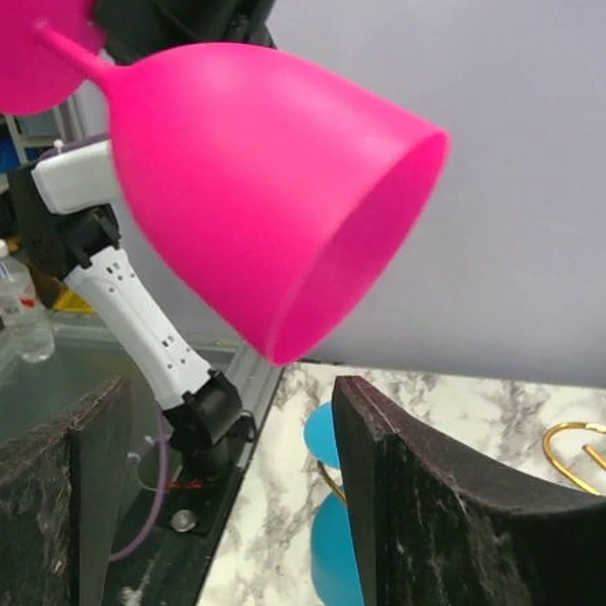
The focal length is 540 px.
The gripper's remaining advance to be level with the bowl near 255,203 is 0.9 inches.
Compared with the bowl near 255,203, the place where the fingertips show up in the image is lower.
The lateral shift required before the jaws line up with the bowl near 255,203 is 0.3 inches right.
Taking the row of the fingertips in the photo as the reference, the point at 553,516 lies below it.
